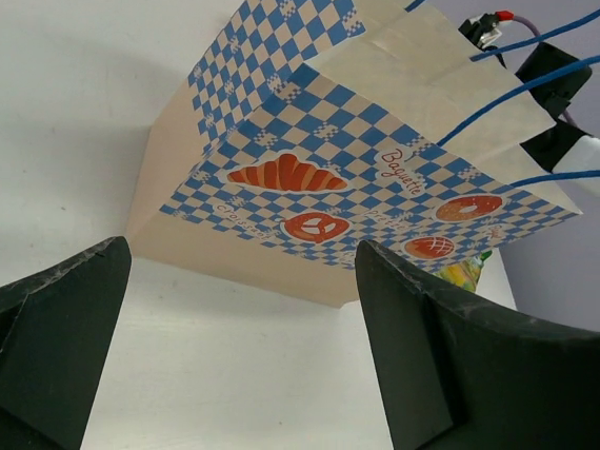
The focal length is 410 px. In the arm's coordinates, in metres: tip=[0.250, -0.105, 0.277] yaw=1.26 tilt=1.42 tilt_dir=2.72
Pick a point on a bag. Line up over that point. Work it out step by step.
Bag: pixel (295, 150)
Spot straight below the gripper: (75, 346)
Gap right in the picture ≈ 0.055 m
Gap up in the picture ≈ 0.084 m
Picture right, in the arm's axes = (cos(yaw), sin(yaw)) = (cos(1.26), sin(1.26)) = (0.306, 0.952)
Picture up, in the arm's axes = (-sin(yaw), cos(yaw)) = (-0.952, 0.306)
Move = gap right × picture right + gap up × picture up = 0.055 × (0.306, 0.952) + 0.084 × (-0.952, 0.306) = (-0.063, 0.078) m
Target = tip + move = (0.250, -0.105) + (-0.063, 0.078) = (0.187, -0.027) m
Length of the move = √((-0.063)² + 0.078²) = 0.100 m
Lined up before moving (within 0.02 m)? 0.100 ≥ 0.02, so no
